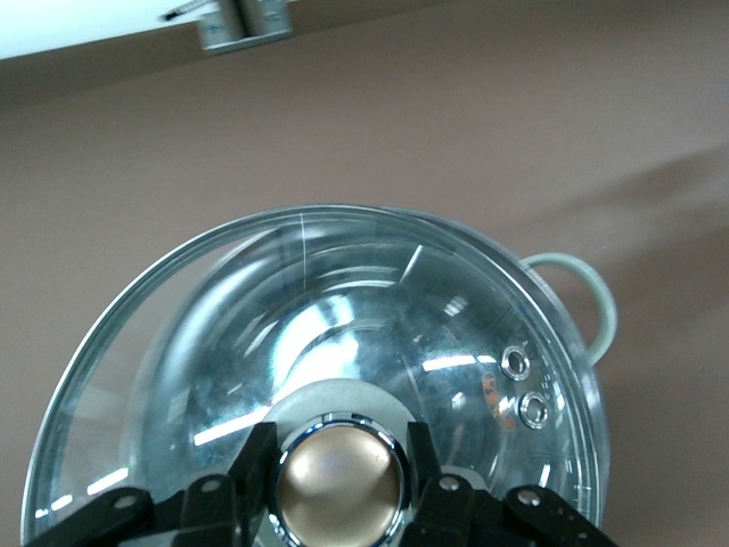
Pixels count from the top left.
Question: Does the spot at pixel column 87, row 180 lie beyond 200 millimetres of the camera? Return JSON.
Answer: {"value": true}

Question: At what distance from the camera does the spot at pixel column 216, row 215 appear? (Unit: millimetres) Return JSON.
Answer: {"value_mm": 384}

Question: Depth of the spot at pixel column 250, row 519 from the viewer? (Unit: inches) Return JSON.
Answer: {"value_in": 4.9}

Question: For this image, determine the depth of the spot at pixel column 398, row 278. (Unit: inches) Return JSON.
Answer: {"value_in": 8.1}

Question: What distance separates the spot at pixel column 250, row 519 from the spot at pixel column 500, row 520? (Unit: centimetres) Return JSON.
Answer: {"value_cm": 6.8}

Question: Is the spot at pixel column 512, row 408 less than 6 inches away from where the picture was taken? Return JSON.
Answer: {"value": false}

